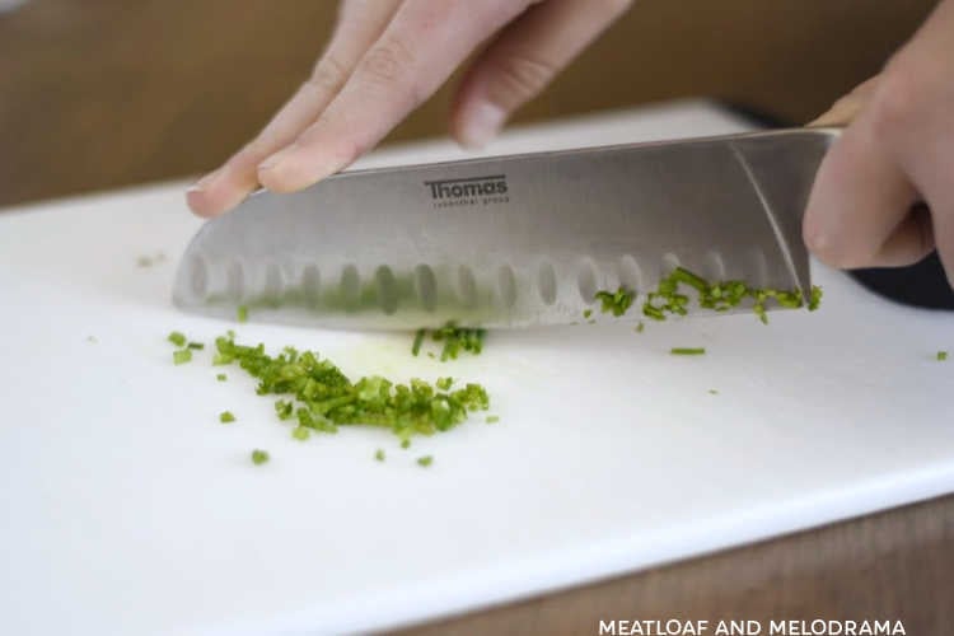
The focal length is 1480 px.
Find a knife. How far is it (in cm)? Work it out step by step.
Location: (509, 235)
Opposite edges: (178, 276), (804, 200)
Apparent span = √((804 − 178)² + (276 − 200)²) = 631 px
True span ≈ 17.0 cm
Depth = focal length × true span / apparent span = 1480 × 17.0 / 631 = 39.9 cm
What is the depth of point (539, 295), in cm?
40.3
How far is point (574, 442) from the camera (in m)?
0.368
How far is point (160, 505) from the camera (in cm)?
35.1
